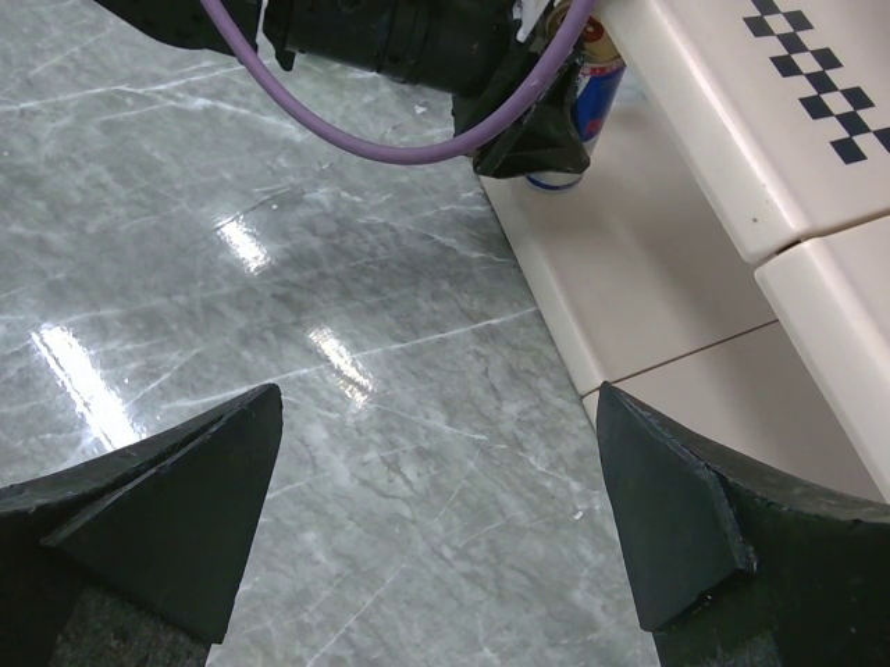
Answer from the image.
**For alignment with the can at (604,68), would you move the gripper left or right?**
right

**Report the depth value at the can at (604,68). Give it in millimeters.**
approximately 316 millimetres

